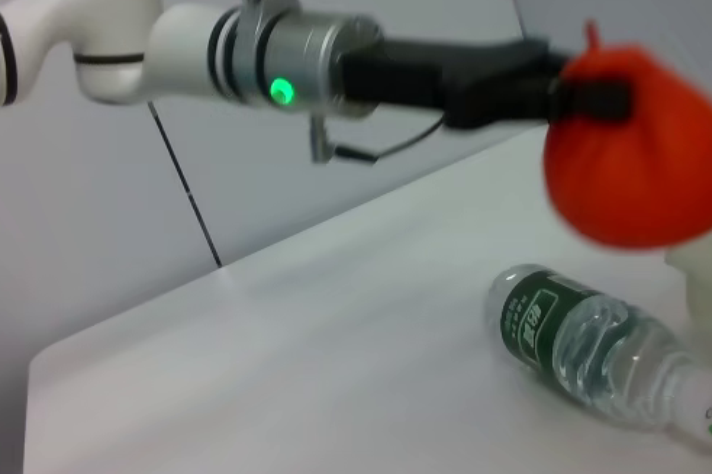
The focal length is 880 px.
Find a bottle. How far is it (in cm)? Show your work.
Location: (596, 350)
Edge pixels: (589, 408), (639, 308)
Apparent size = √((639 − 589)² + (408 − 308)²) = 112 px
Actual size ≈ 6.1 cm
Distance from the camera = focal length × actual size ÷ apparent size = 880 × 6.1 ÷ 112 = 47.9 cm
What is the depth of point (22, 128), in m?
0.816
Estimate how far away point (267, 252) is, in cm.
89.1
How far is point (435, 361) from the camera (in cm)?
59.8
